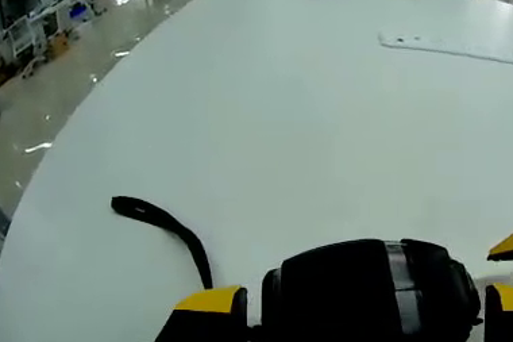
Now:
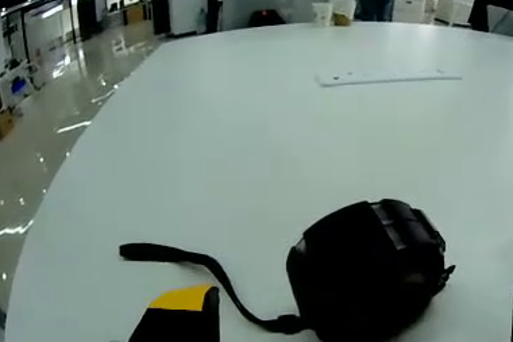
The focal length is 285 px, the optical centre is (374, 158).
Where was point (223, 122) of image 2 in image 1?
[261, 69]
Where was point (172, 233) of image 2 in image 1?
[171, 190]
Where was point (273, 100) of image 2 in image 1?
[323, 53]
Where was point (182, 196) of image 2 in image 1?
[193, 149]
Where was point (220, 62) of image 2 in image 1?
[278, 5]
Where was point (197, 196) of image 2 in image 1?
[209, 152]
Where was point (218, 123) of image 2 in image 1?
[255, 70]
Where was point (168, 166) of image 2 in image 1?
[188, 112]
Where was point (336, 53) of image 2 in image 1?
[406, 14]
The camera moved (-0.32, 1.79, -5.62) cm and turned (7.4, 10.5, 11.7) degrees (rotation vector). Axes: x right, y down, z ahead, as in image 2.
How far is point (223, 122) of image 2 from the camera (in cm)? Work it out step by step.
Match in image 1: (261, 69)
Lens distortion: too large to triangulate
Depth ≈ 37.1 cm
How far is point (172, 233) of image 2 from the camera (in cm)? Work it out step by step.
Match in image 1: (171, 190)
Lens distortion: too large to triangulate
Depth ≈ 21.2 cm
